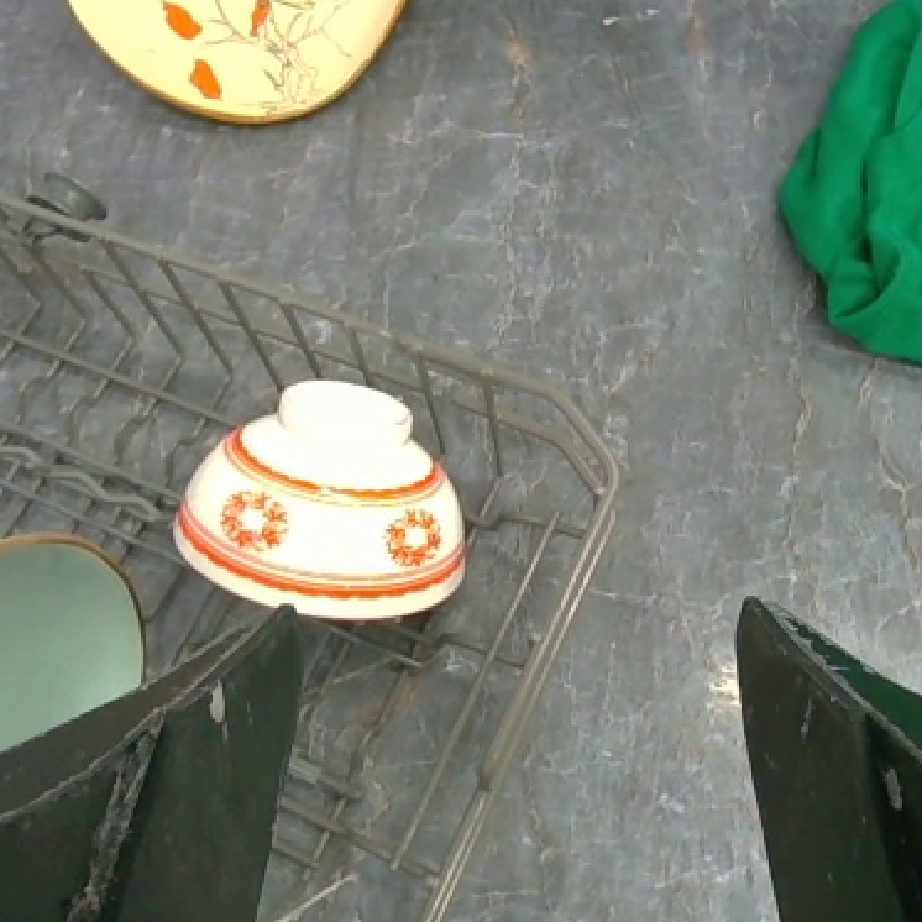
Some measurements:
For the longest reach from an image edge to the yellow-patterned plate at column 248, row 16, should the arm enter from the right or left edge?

Right.

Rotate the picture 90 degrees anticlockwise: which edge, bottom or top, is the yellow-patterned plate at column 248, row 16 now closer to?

Bottom.

